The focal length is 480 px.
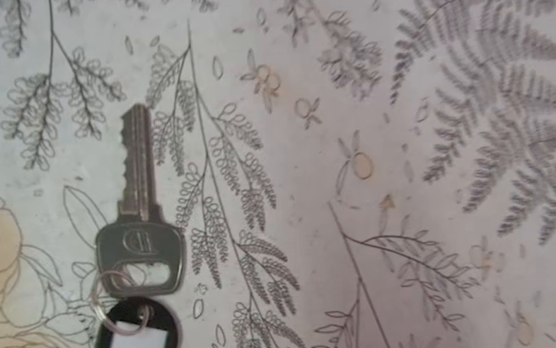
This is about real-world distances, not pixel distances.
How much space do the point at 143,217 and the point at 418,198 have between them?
3.83 inches

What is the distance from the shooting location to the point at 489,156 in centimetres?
19.2

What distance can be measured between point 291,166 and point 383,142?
38 millimetres

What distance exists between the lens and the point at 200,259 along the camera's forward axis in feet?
0.461

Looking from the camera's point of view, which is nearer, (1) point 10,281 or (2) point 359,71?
(1) point 10,281

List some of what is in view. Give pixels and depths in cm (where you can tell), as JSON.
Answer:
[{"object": "metal key", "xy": [141, 218], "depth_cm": 13.7}, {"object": "small split ring", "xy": [101, 302]}]

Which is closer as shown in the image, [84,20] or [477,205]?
[84,20]

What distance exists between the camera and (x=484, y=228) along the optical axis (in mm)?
184

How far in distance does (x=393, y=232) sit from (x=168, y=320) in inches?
3.28

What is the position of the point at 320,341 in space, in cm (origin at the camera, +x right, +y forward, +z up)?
(1.4, 14.8, -5.1)

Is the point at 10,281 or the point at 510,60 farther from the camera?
the point at 510,60

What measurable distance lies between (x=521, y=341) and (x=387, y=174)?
8.1cm

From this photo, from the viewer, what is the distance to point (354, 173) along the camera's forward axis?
16.7 centimetres

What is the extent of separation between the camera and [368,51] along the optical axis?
182 mm

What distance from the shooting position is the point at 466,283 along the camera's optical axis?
0.175 meters

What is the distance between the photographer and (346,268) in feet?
0.518

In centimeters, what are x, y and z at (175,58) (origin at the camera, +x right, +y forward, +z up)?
(-3.2, 15.3, 3.2)

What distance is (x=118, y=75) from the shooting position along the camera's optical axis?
0.145 metres
